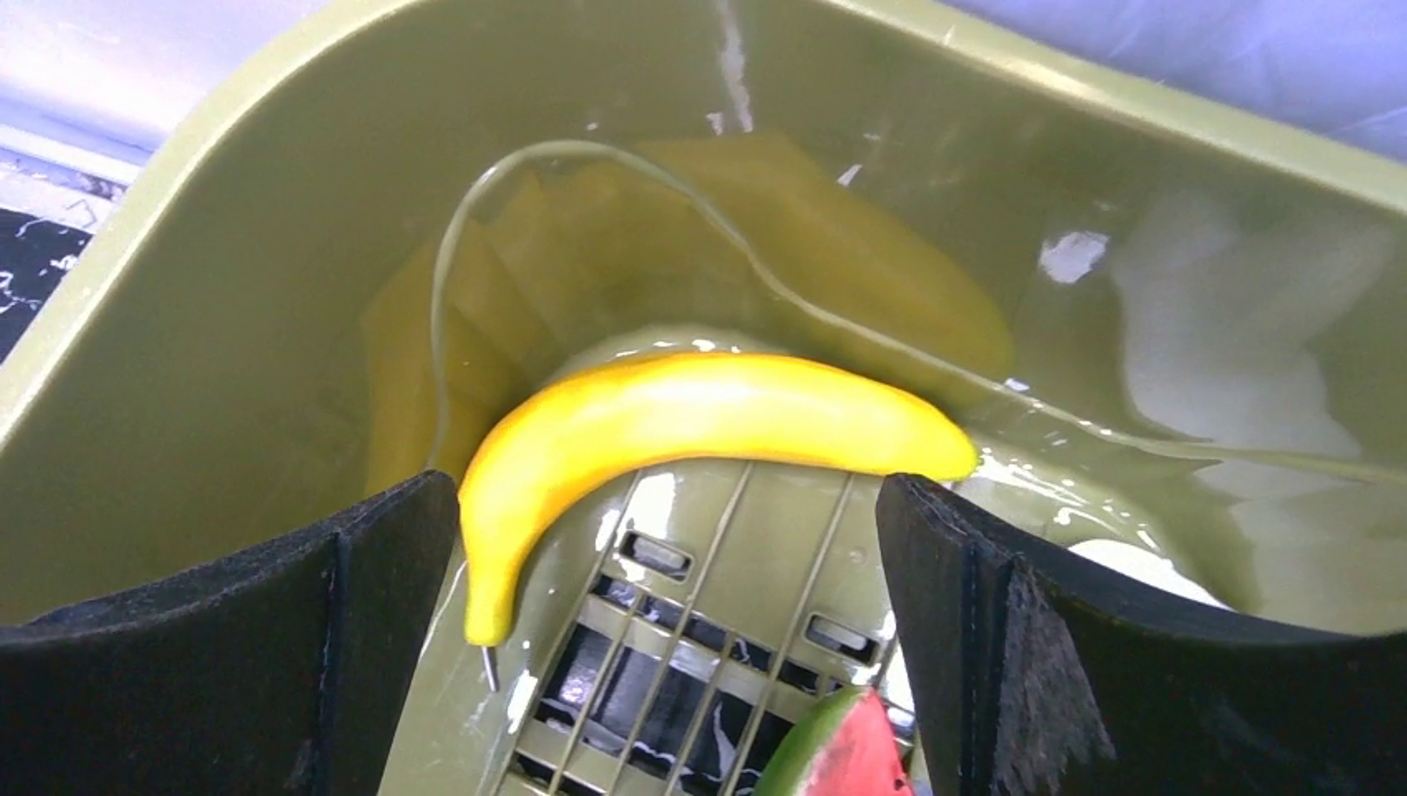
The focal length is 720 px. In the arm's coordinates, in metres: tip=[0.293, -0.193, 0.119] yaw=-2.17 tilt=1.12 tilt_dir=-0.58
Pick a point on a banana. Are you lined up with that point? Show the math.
Banana: pixel (666, 407)
Where the gripper would land if lowered vertically: (685, 523)
Gap right in the picture ~ -0.003 m
Gap up in the picture ~ 0.029 m
Picture right, in the arm's axes = (cos(yaw), sin(yaw)) = (cos(-2.17), sin(-2.17)) = (-0.564, -0.826)
Picture up, in the arm's axes = (-sin(yaw), cos(yaw)) = (0.826, -0.564)
Move = gap right * picture right + gap up * picture up = -0.003 * (-0.564, -0.826) + 0.029 * (0.826, -0.564) = (0.026, -0.014) m
Goal = tip + move = (0.293, -0.193) + (0.026, -0.014) = (0.319, -0.207) m
Distance to move = sqrt(0.026**2 + (-0.014)**2) = 0.030 m
Lined up (within 0.02 m)? 0.030 >= 0.02, so no
